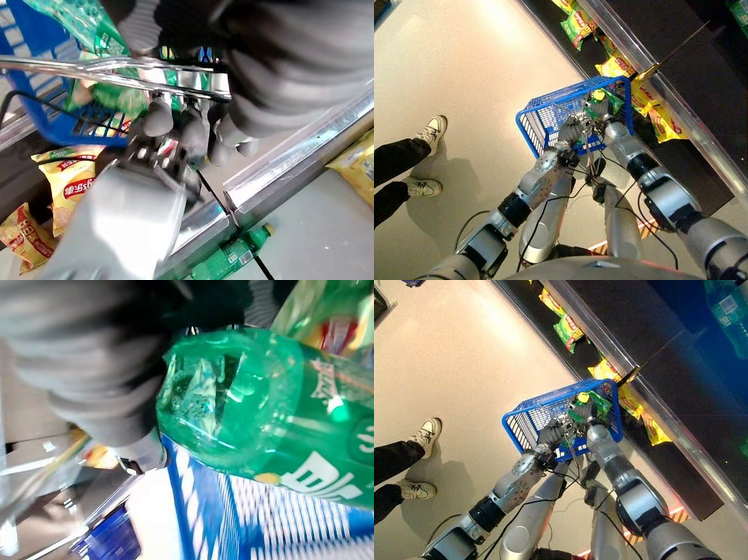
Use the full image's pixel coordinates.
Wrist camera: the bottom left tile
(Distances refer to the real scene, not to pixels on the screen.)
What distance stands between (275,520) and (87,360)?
33.3cm

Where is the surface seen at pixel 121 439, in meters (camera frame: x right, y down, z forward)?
(-0.025, 0.005, 0.081)

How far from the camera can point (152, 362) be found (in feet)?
0.199

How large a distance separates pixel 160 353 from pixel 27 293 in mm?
36

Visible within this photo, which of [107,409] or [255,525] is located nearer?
[107,409]

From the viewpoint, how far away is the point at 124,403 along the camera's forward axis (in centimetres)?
6.5

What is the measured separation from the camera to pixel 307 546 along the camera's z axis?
261mm

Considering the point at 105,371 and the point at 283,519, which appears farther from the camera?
the point at 283,519

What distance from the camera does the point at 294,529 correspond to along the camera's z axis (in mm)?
275

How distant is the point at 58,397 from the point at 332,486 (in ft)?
0.393

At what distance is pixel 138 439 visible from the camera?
0.284 ft

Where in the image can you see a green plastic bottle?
[263,403]

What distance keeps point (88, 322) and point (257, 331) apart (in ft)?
0.269

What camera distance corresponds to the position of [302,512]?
274 mm

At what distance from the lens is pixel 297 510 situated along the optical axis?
0.909 feet

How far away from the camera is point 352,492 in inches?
3.31

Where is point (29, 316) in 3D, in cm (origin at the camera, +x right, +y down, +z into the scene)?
(-3.8, -2.9, 4.7)

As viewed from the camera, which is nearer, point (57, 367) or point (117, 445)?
point (57, 367)
